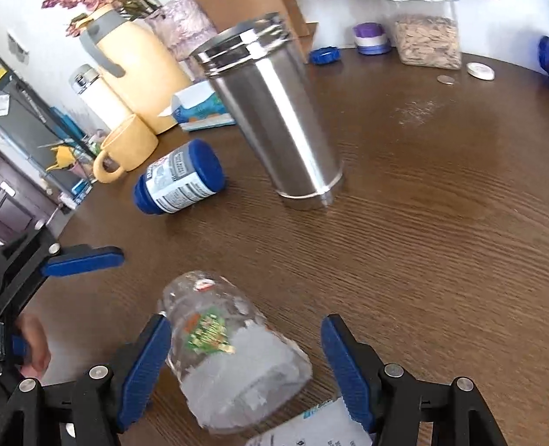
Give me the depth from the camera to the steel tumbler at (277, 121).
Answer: I'd estimate 164mm.
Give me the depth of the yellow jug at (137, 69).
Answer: I'd estimate 384mm.
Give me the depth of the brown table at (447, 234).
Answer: I'd estimate 162mm.
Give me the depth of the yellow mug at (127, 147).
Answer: I'd estimate 421mm.
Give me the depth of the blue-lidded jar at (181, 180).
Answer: I'd estimate 249mm.
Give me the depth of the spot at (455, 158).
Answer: I'd estimate 194mm.
